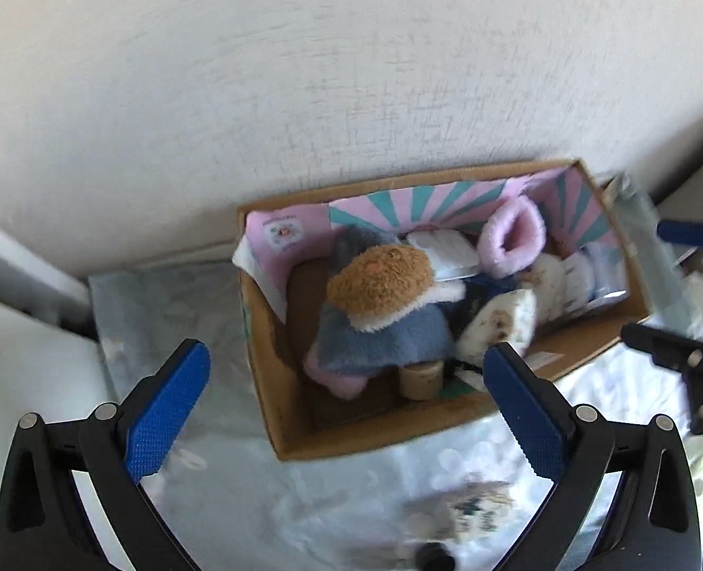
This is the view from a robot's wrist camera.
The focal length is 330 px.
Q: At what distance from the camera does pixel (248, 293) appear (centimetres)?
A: 21.0 cm
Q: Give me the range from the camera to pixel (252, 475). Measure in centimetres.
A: 25.1 cm
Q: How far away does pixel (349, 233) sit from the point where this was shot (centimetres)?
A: 25.5 cm
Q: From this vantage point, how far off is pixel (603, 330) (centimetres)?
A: 20.5 cm
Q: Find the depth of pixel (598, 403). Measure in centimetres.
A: 27.5 cm
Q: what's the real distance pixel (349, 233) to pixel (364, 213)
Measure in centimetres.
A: 2.1 cm
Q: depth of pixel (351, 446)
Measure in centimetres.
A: 18.4 cm
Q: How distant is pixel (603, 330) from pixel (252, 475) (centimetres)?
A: 32.8 cm
